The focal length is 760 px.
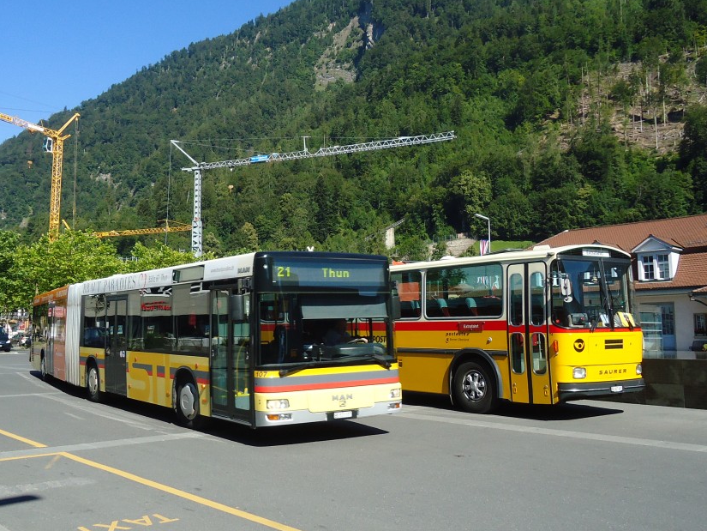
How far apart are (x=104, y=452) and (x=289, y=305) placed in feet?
11.1

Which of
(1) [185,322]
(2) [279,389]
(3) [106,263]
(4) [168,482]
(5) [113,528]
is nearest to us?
(5) [113,528]

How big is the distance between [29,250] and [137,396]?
52.0 m

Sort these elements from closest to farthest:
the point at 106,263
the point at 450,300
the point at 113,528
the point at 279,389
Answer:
1. the point at 113,528
2. the point at 279,389
3. the point at 450,300
4. the point at 106,263

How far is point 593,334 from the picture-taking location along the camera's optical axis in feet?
45.0

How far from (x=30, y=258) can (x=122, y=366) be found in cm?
4956

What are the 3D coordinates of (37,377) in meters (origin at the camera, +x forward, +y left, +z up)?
(25.21, 10.80, -3.85)

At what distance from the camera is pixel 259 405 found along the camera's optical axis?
10596 millimetres

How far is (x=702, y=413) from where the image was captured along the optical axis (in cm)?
1576

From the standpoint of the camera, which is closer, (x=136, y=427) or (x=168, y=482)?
(x=168, y=482)

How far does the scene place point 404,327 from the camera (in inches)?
660

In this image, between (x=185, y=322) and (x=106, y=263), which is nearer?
(x=185, y=322)

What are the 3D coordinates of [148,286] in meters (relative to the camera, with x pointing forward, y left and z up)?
(14.67, 4.04, -0.41)

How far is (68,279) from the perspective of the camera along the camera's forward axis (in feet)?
196

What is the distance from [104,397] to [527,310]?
1042cm

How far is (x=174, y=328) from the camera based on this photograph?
13.5 meters

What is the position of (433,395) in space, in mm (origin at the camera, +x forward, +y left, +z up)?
(18398, -1883, -3109)

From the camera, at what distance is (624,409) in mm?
16326

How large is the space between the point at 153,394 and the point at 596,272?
857 centimetres

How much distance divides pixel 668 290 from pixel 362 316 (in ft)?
121

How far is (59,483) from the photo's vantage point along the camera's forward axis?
867cm

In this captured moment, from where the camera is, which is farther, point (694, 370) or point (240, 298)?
point (694, 370)

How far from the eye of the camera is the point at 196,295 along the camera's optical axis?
12.7 metres
